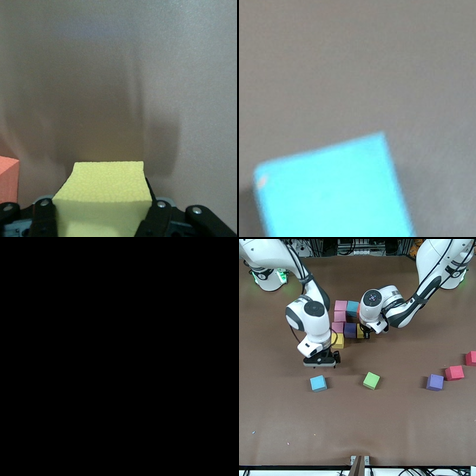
farther from viewpoint the blue block located at [333, 213] vs the surface at [284, 36]: The surface at [284, 36]
the surface at [387, 53] depth value: 0.29m
the surface at [370, 113] z distance from camera: 0.28m
the surface at [375, 102] z distance from camera: 0.28m
estimated 3D distance, the blue block located at [333, 213] to the surface at [284, 36]: 0.13m
the surface at [341, 20] compared to the surface at [391, 190], nearer: The surface at [391, 190]
the surface at [466, 96] z-depth: 0.30m
